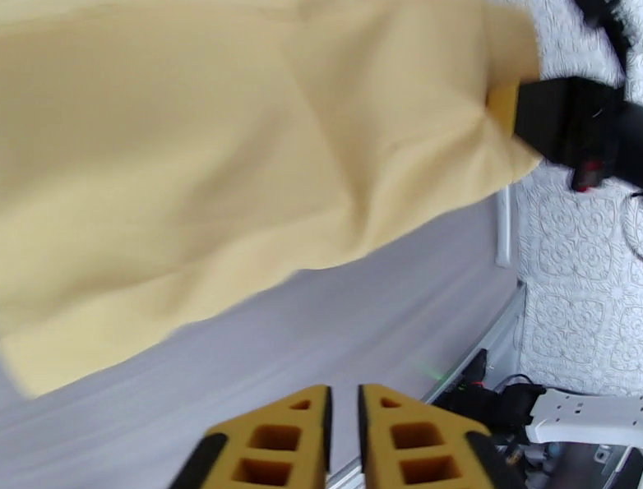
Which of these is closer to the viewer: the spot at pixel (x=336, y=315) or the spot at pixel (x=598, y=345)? the spot at pixel (x=336, y=315)
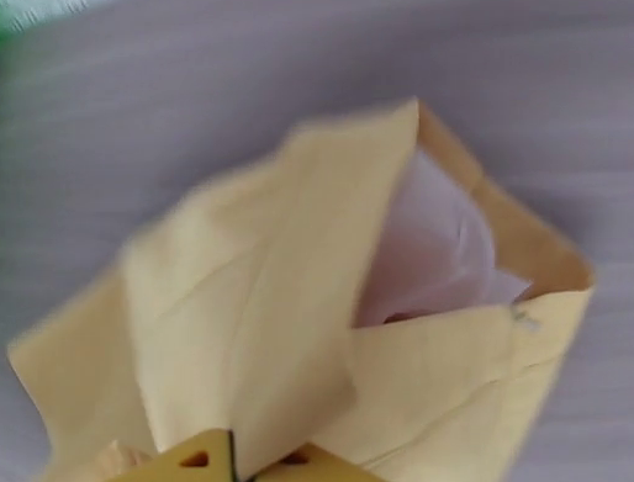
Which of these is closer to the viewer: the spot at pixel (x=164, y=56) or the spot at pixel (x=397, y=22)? the spot at pixel (x=397, y=22)
